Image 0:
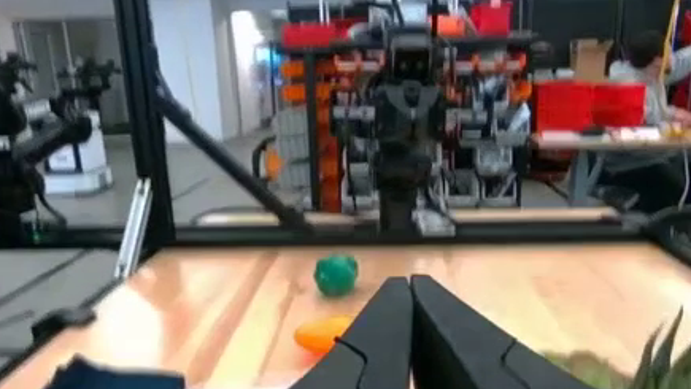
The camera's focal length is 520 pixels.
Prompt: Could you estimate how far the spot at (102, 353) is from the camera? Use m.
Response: 0.49

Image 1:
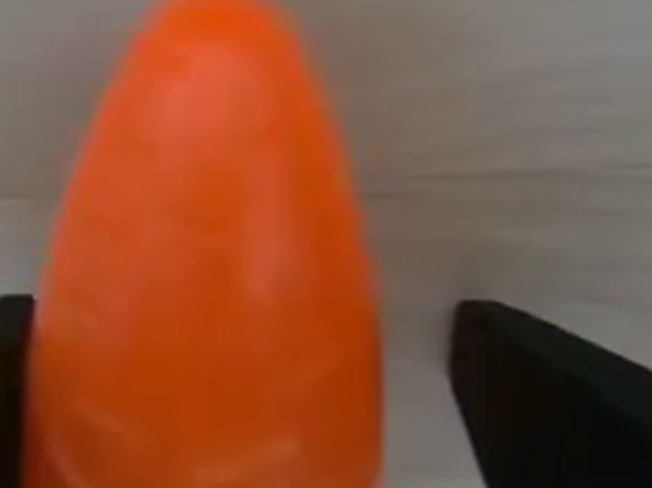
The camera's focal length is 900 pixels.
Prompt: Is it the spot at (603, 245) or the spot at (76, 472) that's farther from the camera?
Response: spot at (603, 245)

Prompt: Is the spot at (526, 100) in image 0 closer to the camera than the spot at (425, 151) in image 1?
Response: Nope.

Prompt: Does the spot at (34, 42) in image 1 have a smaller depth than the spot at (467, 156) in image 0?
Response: Yep.

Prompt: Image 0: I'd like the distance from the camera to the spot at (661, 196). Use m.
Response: 2.29

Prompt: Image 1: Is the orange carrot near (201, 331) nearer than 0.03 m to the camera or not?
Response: Nope.

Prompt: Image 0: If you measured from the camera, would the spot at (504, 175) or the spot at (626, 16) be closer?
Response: spot at (504, 175)

